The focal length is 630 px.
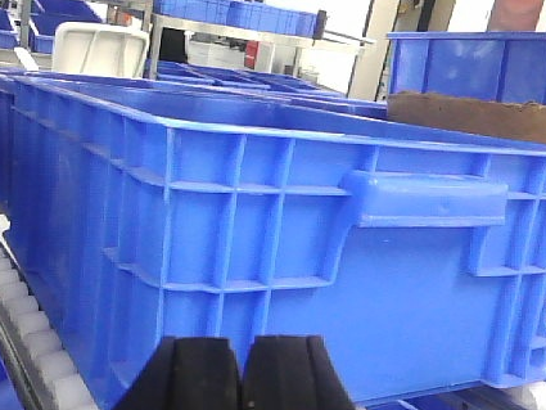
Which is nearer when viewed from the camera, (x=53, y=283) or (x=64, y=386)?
(x=64, y=386)

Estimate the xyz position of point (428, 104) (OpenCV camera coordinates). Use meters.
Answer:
(0.194, -0.126, 0.809)

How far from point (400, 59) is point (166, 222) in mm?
1176

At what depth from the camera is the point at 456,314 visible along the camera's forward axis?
405 mm

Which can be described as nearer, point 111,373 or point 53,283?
point 111,373

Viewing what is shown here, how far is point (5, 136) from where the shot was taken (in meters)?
0.624

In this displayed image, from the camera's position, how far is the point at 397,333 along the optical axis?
0.382m

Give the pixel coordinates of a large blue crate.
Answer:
[270,240]

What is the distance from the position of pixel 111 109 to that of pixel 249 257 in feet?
0.348

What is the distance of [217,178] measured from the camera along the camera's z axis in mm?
294

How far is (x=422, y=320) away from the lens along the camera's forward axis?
390 millimetres

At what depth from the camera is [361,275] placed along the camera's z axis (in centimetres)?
35.4

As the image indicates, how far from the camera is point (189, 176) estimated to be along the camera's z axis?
0.949 ft

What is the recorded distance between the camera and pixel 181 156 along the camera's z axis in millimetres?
285

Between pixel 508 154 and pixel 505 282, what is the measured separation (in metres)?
0.089

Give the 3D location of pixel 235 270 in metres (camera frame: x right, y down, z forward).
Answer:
(-0.018, 0.032, 0.311)

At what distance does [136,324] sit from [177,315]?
0.088ft

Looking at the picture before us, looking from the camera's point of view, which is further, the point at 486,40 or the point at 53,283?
the point at 486,40
